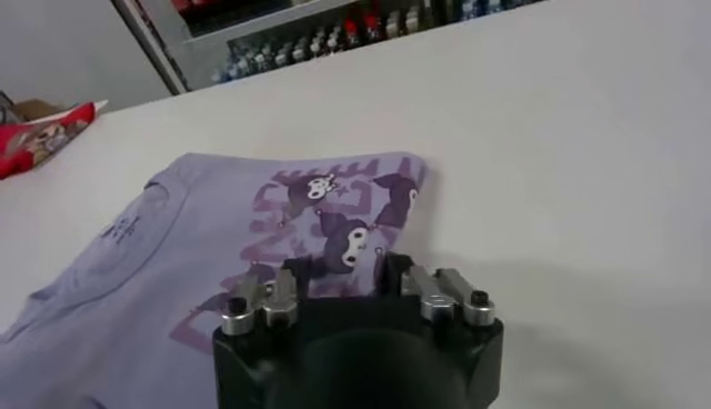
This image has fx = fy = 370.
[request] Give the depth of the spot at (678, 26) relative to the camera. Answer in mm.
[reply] Approx. 366 millimeters.
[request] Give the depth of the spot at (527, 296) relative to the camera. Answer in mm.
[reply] Approx. 206 millimeters.
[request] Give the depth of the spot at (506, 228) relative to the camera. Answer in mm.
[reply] Approx. 242 millimeters.
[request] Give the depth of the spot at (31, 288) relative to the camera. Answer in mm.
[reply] Approx. 338 millimeters.
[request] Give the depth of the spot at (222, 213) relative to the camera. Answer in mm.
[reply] Approx. 330 millimeters.
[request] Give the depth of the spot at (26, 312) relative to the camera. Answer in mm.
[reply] Approx. 311 millimeters.
